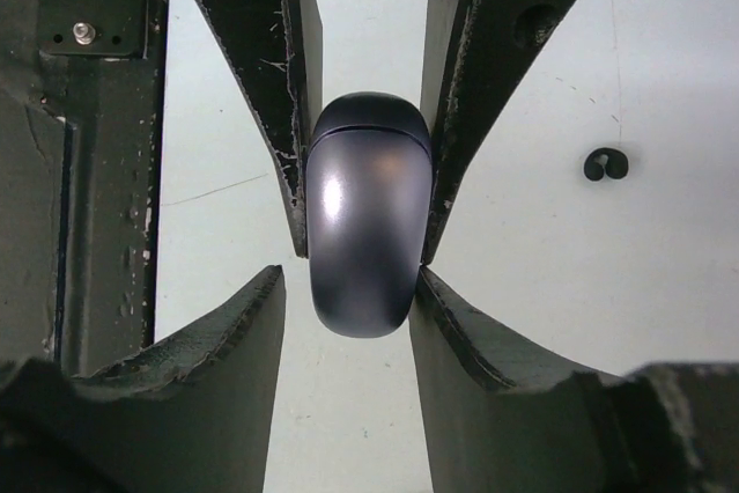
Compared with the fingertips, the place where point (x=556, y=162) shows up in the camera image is higher.
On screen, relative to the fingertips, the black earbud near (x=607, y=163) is higher.
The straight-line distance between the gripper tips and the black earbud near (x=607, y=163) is 25.1 cm.
